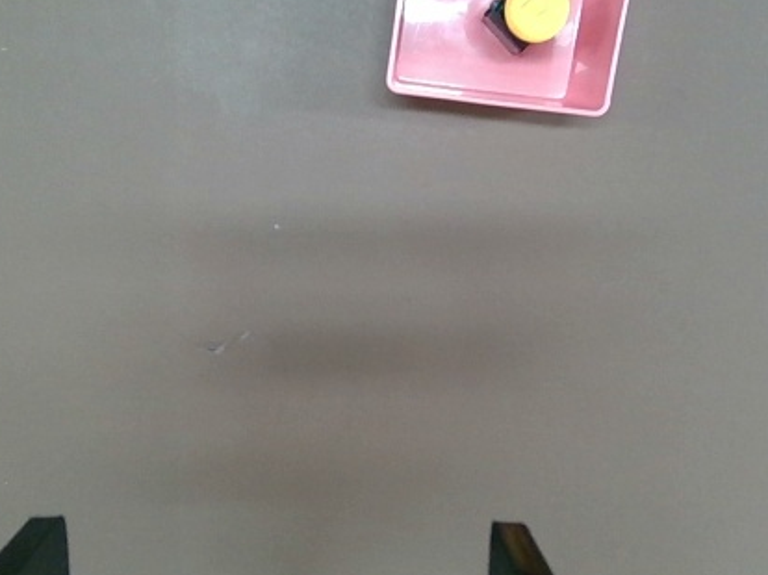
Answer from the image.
* **sideways alignment to the yellow button at (537, 2):** 14cm right.
* **required vertical TCP shift to the yellow button at (537, 2), wrist frame:** 19cm up.
* **the yellow button at (537, 2) camera depth:** 43cm.
